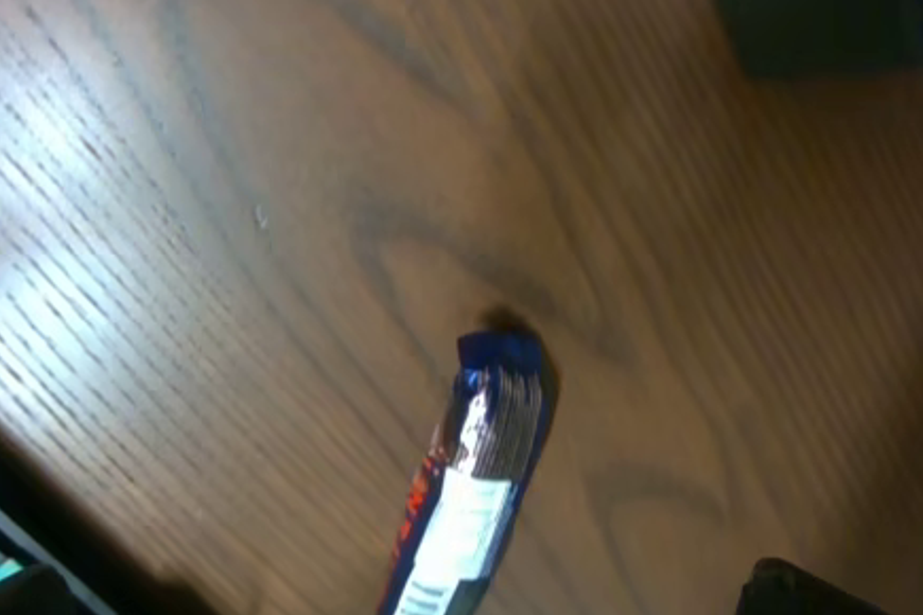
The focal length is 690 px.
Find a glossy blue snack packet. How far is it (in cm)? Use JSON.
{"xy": [474, 473], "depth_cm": 23.5}
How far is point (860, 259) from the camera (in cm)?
24.6
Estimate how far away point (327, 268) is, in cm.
23.6
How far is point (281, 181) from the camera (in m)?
0.225
